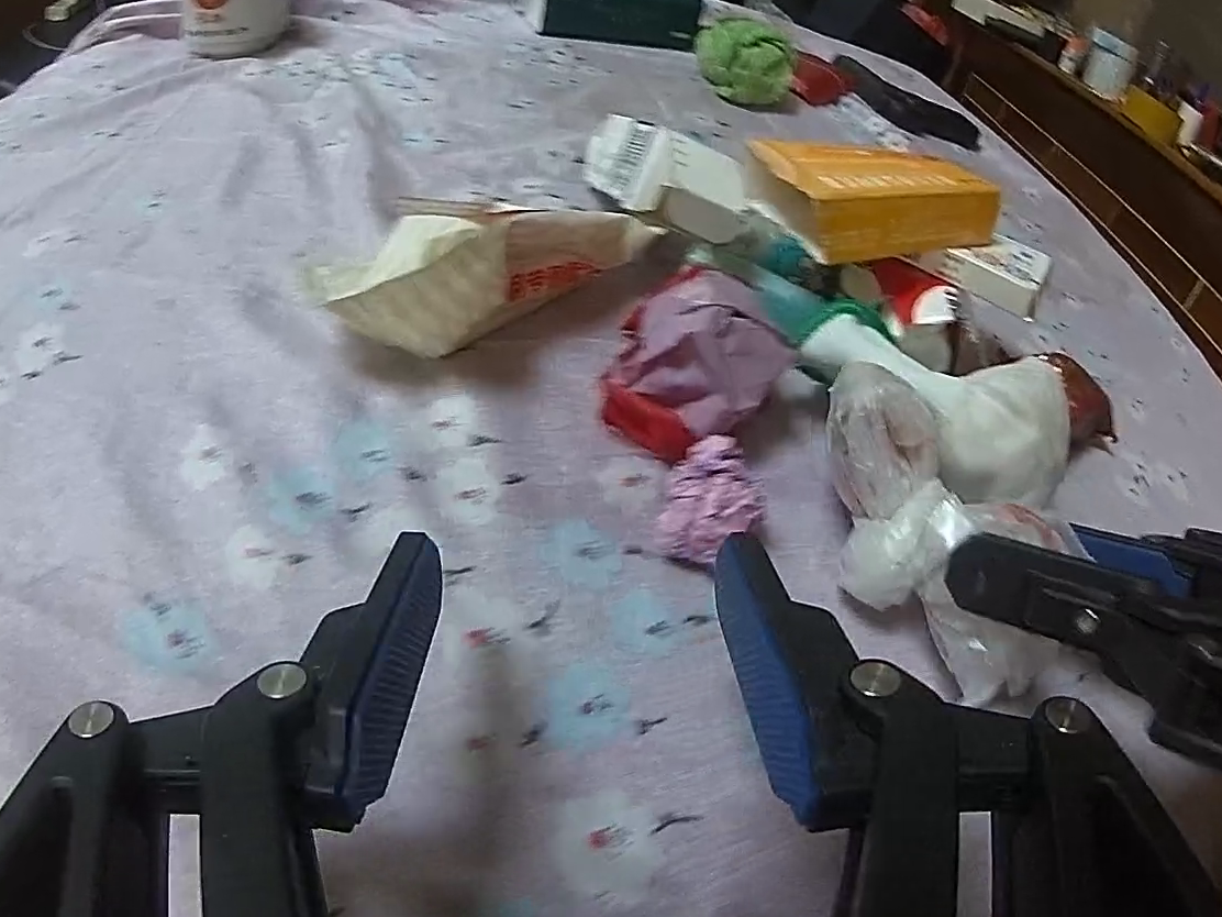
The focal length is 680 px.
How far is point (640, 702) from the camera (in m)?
0.140
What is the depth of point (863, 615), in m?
0.167
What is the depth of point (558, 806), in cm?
11.9
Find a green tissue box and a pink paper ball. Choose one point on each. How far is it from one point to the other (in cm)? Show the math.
Green tissue box: pixel (623, 11), depth ~ 50.8 cm
Pink paper ball: pixel (711, 500), depth ~ 16.3 cm
Gap in the image plane ~ 33.4 cm
Depth gap = 50.8 - 16.3 = 34.5 cm
Total distance = sqrt(gap in the image plane**2 + depth gap**2) = sqrt(33.4**2 + 34.5**2) = 48.0 cm
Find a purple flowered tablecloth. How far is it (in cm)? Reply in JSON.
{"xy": [35, 412], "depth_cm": 15.8}
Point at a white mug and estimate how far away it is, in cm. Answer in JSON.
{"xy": [235, 6], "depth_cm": 36.6}
